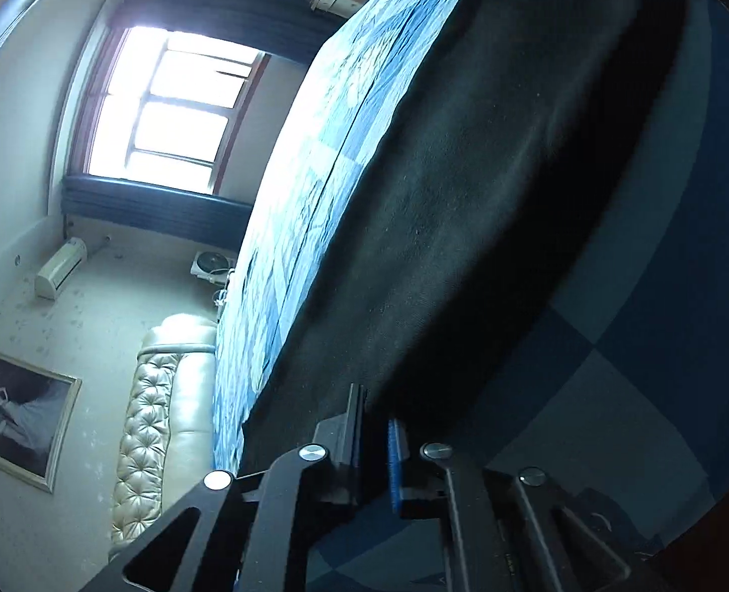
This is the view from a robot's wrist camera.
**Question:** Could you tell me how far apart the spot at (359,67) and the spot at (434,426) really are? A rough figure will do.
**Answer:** About 0.45 metres apart.

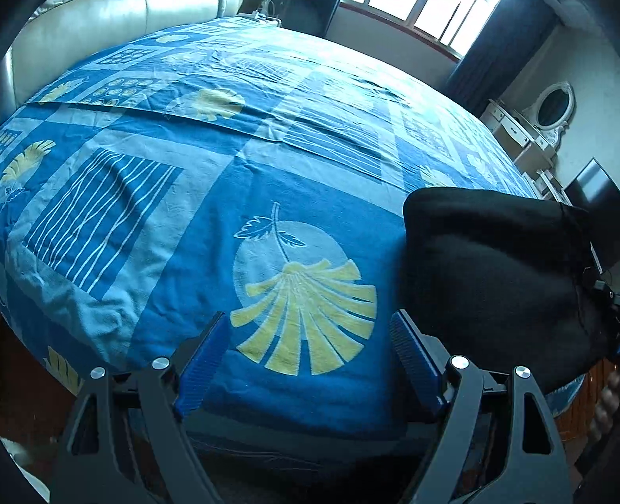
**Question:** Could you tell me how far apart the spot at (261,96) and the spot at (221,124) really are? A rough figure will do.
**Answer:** About 0.13 metres apart.

